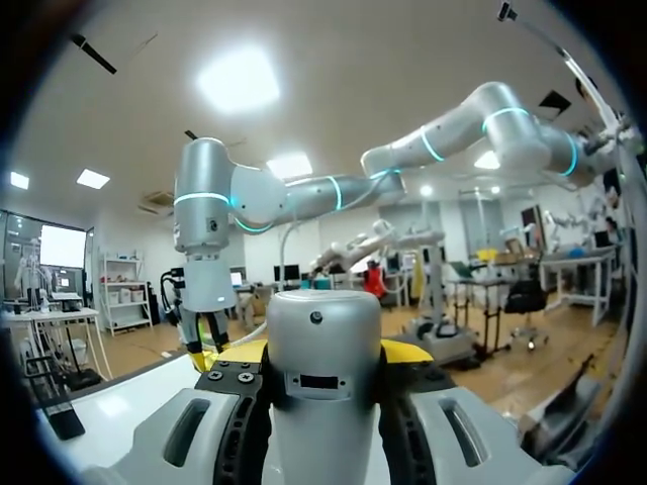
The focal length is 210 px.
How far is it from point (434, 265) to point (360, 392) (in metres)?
2.088

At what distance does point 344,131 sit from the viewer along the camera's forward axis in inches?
95.14

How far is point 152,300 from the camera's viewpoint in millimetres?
3556

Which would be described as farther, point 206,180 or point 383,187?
point 383,187

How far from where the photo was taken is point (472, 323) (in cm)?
219.7

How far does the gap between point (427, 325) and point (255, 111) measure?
2.857m

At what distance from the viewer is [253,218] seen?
0.350m

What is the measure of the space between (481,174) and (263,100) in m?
4.209

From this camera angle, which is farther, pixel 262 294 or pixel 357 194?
pixel 262 294

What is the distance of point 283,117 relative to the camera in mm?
2017

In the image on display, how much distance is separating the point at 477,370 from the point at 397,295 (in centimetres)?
327.3

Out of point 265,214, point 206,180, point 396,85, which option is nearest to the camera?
point 206,180

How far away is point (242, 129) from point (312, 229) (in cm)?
304.2

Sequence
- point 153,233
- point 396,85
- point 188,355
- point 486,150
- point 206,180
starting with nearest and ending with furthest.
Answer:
point 206,180, point 188,355, point 396,85, point 486,150, point 153,233

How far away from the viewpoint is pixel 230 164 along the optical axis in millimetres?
324

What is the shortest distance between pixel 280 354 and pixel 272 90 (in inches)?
82.38

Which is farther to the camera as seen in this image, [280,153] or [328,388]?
[280,153]

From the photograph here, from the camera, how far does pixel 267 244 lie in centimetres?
486.2

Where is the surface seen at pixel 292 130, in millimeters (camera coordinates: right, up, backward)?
(-435, 1447, -2288)

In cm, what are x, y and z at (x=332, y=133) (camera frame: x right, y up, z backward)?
(4.5, 147.6, -243.8)

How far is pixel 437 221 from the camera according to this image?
459.1cm

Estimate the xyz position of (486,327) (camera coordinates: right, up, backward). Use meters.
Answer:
(1.383, -0.682, -1.408)

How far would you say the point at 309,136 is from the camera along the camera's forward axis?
2454 millimetres
